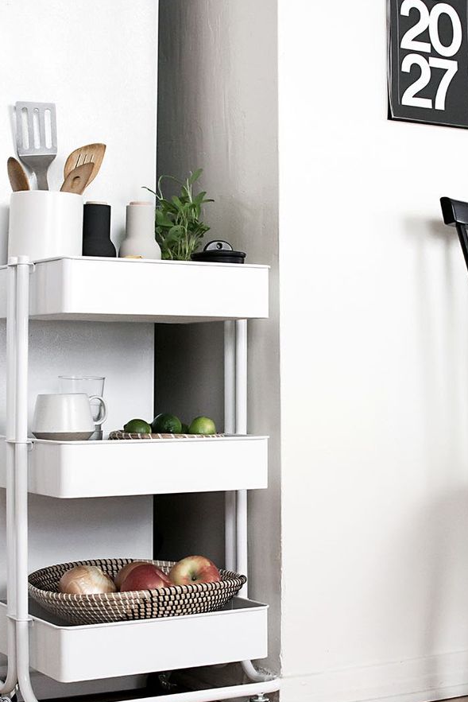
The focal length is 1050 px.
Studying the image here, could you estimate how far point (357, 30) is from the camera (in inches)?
84.6

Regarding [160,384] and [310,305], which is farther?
[160,384]

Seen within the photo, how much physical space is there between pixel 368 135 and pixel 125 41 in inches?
21.6

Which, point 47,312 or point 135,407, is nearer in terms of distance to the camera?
point 47,312

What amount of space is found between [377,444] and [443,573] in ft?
1.04

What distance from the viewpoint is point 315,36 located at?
2.10 m

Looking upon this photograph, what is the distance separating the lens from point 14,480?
1.90 m

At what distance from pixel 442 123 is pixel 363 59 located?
0.22 m

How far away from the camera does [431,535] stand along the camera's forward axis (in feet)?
7.12

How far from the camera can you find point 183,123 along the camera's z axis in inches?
94.4

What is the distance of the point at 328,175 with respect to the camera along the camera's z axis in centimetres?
210

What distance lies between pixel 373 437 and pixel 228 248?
1.59 ft

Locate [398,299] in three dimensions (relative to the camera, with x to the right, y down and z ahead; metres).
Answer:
(0.34, -0.11, 2.17)

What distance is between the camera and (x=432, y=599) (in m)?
2.16

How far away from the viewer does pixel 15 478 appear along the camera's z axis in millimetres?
1890

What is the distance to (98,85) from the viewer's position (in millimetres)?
2196

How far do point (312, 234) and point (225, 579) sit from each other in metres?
0.68

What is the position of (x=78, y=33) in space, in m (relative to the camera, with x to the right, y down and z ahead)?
(-0.32, -0.65, 2.18)

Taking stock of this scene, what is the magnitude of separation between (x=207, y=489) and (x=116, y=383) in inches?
15.7

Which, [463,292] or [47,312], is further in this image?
[463,292]

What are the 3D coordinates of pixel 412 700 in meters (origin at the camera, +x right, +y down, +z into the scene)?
(0.36, 0.70, 2.11)
